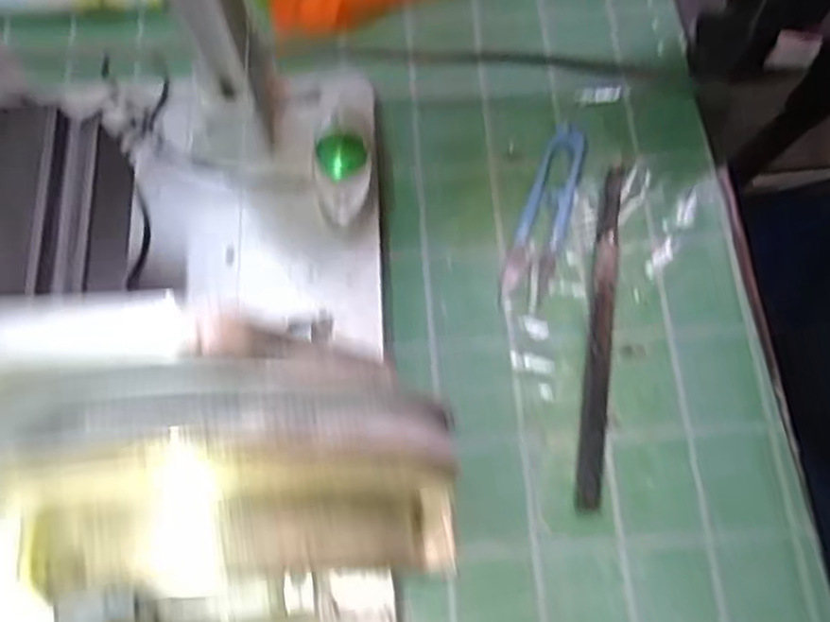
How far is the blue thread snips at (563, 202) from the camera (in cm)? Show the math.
Endpoints: (574, 126), (510, 309)
Actual size ≈ 9.8 cm
Size in pixels = √((574 − 510)² + (309 − 126)²) = 194 px
Focal length ≈ 750 px
Distance from the camera = focal length × actual size ÷ size in pixels = 750 × 9.8 ÷ 194 = 37.9 cm
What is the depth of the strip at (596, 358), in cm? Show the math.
Endpoints: (613, 167), (585, 512)
Actual size ≈ 16.7 cm
Size in pixels = √((613 − 585)² + (512 − 167)²) = 346 px
Distance from the camera = focal length × actual size ÷ size in pixels = 750 × 16.7 ÷ 346 = 36.2 cm
